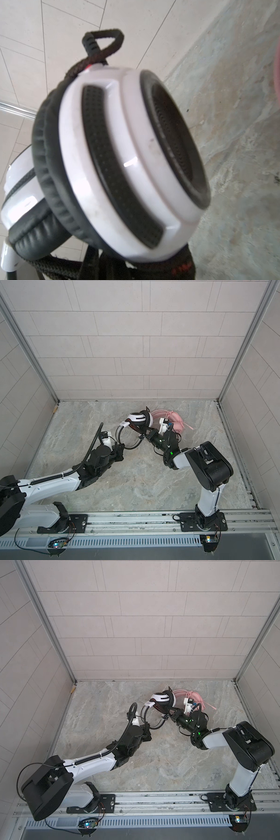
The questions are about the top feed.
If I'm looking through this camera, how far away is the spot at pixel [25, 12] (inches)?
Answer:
13.7in
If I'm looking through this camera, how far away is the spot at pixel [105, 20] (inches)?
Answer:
14.7in
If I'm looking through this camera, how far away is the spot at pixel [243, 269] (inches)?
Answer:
7.0in
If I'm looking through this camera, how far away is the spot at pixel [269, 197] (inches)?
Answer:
7.1in
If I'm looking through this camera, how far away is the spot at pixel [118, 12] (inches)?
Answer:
14.2in
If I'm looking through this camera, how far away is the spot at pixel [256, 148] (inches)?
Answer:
8.1in
